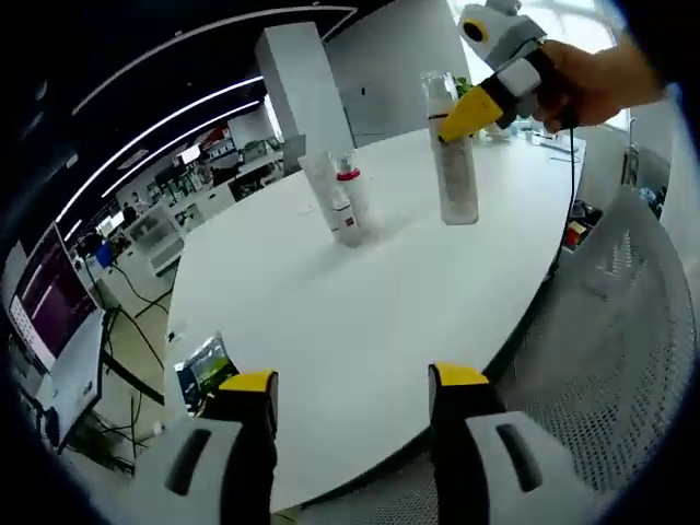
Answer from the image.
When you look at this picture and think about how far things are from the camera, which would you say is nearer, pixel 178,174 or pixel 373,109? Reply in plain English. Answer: In the depth comparison of pixel 178,174 and pixel 373,109, the closer one is pixel 373,109.
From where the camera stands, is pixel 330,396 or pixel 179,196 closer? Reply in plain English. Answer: Looking at pixel 330,396 and pixel 179,196, the camera sits closer to pixel 330,396.
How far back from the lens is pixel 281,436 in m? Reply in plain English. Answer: Pixel 281,436 has a depth from the camera of 0.2 metres.
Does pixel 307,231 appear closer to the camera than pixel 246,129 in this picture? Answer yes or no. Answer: yes
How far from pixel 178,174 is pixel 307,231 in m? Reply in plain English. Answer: The distance from pixel 307,231 to pixel 178,174 is 5.2 metres.
